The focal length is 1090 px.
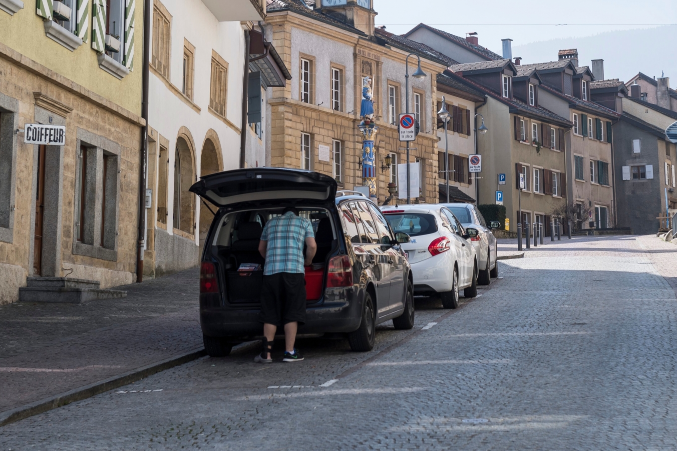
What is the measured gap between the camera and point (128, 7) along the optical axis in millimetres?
21208

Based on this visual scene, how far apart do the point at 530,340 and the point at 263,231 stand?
334 cm

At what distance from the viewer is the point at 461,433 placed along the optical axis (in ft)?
23.7

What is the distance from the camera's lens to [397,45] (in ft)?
169

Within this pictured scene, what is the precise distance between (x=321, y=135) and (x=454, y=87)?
17132 mm

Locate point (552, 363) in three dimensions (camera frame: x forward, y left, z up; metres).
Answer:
(10.36, -2.04, -1.31)

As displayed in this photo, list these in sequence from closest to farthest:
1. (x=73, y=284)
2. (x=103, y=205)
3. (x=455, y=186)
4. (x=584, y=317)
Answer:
(x=584, y=317) < (x=73, y=284) < (x=103, y=205) < (x=455, y=186)

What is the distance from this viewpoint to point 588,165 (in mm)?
74406

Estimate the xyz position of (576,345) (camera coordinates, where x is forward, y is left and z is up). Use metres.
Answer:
(11.61, -2.54, -1.28)

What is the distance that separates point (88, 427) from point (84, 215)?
40.4 feet

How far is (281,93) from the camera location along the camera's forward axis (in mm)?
43831

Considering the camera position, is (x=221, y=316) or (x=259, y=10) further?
(x=259, y=10)

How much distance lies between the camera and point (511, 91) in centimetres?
6760

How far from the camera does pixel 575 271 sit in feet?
77.2

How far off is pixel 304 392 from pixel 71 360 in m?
3.23

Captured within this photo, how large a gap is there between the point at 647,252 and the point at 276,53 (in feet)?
45.2

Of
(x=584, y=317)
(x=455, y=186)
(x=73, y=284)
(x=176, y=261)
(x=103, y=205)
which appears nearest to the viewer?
(x=584, y=317)

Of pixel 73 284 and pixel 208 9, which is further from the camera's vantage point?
pixel 208 9

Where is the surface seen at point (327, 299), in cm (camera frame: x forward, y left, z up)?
(1119, 11, -76)

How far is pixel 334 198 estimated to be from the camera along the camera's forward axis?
37.6 feet

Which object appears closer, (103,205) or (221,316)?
(221,316)

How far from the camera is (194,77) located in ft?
88.7

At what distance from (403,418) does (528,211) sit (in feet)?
194
